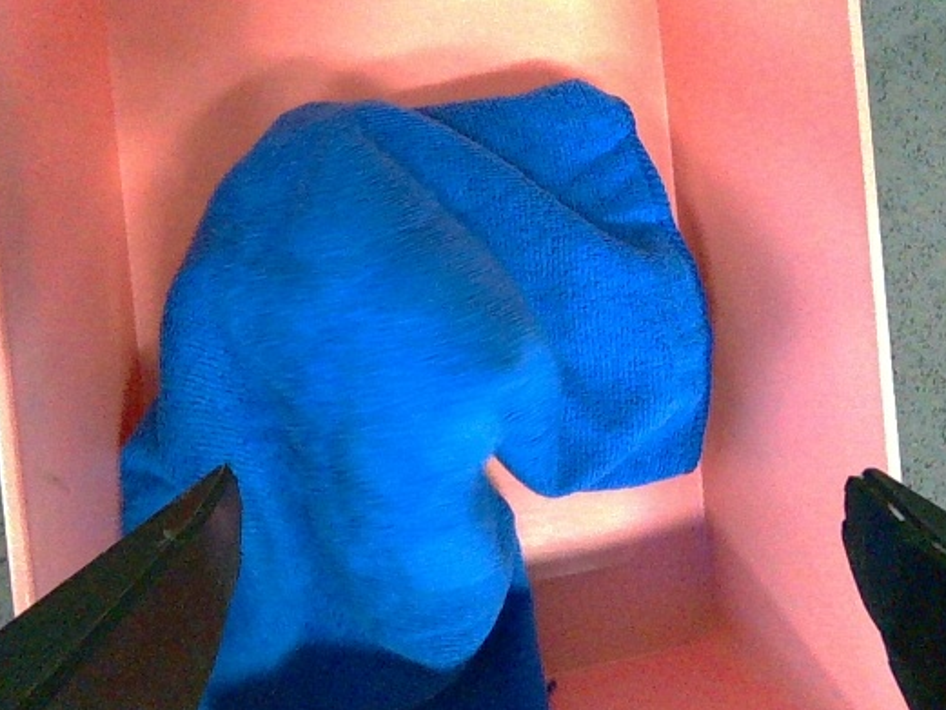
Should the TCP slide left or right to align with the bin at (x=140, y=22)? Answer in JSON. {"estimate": "left"}
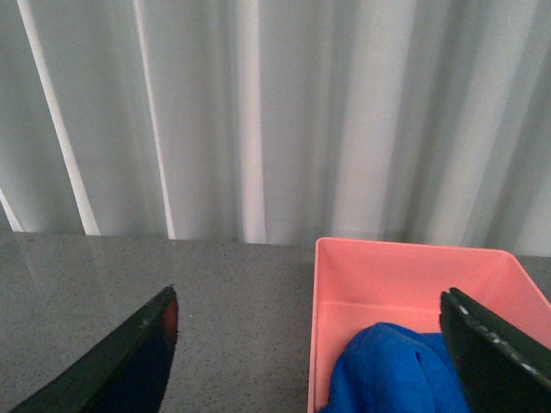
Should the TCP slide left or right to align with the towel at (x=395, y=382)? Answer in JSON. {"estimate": "right"}
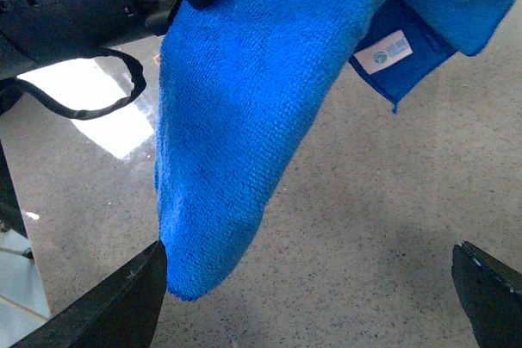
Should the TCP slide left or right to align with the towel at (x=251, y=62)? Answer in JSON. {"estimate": "left"}
